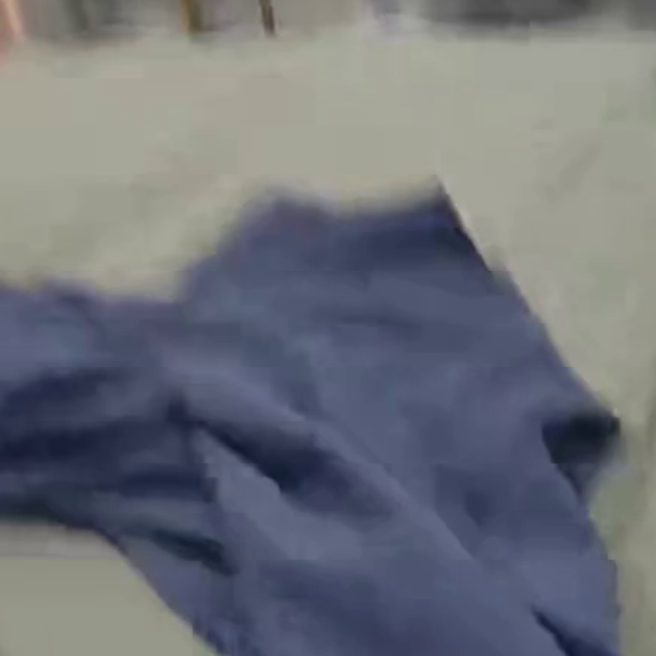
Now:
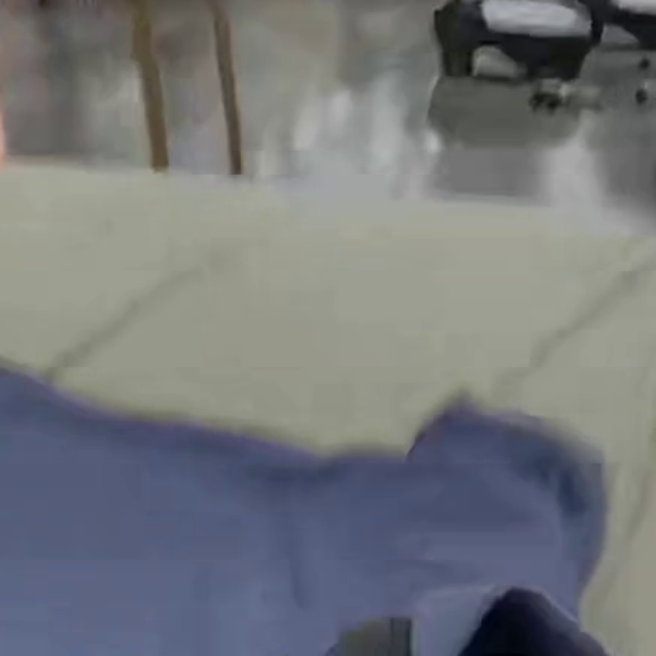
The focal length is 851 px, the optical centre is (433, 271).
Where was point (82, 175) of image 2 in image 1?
[135, 55]
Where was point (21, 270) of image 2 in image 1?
[91, 129]
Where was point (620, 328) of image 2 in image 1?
out of view
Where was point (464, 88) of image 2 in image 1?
out of view
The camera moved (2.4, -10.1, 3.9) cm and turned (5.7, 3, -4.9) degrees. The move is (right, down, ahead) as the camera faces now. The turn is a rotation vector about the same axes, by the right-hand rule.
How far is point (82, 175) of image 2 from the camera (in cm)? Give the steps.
In image 1: (135, 55)
Lens distortion: too large to triangulate
Depth by eye ≈ 112.0 cm
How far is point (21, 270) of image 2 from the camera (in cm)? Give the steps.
In image 1: (91, 129)
Lens distortion: too large to triangulate
Depth by eye ≈ 82.4 cm
